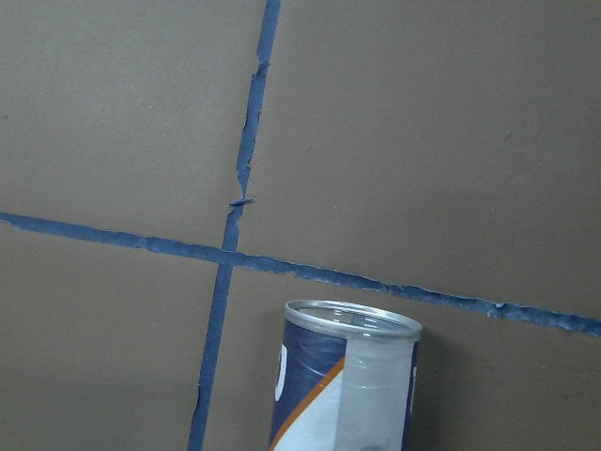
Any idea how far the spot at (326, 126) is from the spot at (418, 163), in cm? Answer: about 6.5 centimeters
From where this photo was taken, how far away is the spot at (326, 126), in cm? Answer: about 28.9 centimeters
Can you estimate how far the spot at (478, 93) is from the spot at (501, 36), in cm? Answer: about 4.0 centimeters
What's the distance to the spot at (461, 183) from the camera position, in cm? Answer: about 27.5 centimeters
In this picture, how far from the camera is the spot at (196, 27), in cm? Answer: about 30.6 centimeters
